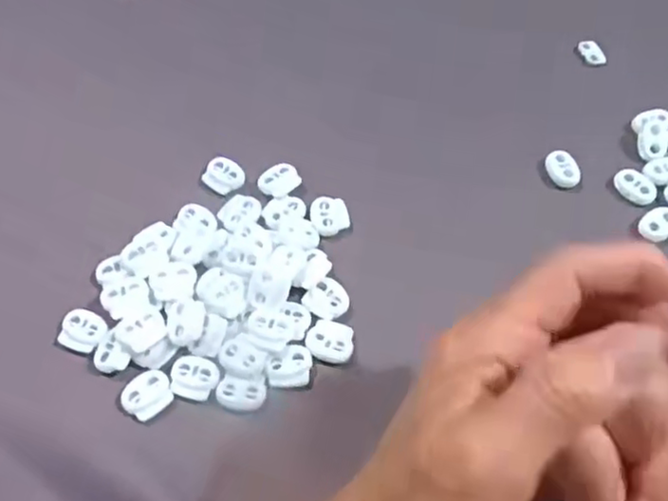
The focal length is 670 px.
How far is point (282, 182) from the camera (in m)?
0.354
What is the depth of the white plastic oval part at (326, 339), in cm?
31.0
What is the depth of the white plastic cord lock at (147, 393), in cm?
30.2
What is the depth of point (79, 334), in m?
0.315
